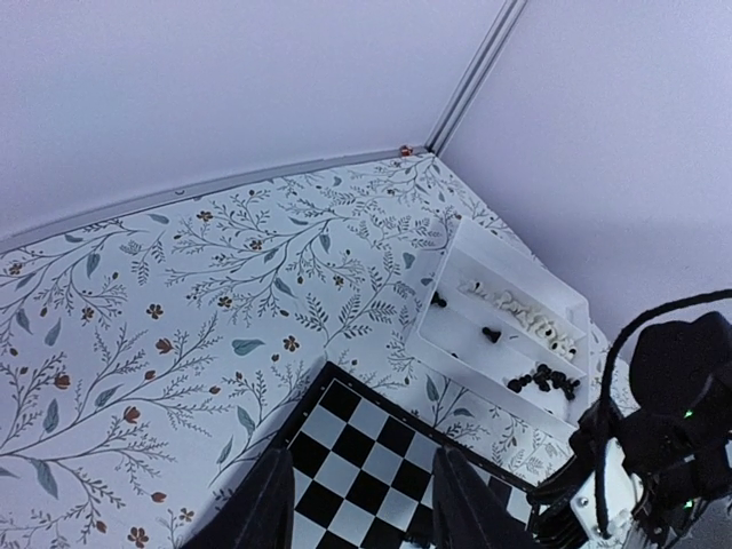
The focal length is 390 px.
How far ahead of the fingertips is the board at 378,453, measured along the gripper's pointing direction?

approx. 0.160 m

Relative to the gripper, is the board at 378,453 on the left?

no

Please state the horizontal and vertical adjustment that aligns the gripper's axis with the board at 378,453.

right: 0.013 m, down: 0.203 m

